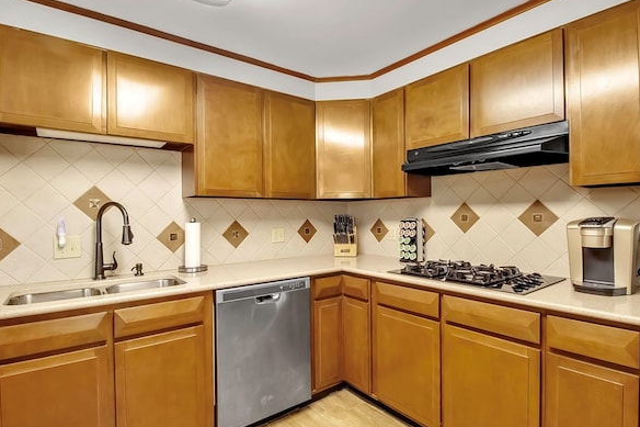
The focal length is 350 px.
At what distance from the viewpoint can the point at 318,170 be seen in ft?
9.29

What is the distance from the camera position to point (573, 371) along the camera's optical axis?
1.40m

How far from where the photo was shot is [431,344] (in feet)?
6.31

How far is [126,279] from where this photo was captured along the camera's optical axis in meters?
2.07

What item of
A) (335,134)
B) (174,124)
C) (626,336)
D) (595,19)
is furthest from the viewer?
(335,134)

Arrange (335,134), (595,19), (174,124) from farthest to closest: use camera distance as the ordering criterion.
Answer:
(335,134), (174,124), (595,19)

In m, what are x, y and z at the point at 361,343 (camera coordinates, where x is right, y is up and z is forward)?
(0.28, -0.87, 2.35)

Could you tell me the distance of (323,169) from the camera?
2.83 metres

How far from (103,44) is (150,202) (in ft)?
3.07

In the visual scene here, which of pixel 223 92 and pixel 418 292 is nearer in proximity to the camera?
pixel 418 292

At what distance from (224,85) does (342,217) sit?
1.40m

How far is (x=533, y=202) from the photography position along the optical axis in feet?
6.88

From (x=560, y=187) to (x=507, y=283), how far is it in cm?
67

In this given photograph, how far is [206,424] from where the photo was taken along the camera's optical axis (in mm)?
1868

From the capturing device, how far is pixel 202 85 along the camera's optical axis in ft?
7.45

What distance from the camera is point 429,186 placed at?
266 cm

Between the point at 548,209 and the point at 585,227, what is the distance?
1.54 ft

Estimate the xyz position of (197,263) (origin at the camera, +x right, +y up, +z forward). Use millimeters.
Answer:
(-815, -336, 2317)

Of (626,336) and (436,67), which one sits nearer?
(626,336)

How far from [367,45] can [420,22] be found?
0.39 meters

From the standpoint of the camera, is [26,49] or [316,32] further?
[316,32]

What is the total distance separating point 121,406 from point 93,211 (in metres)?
1.12

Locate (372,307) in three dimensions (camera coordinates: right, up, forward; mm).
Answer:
(337, -613, 2273)
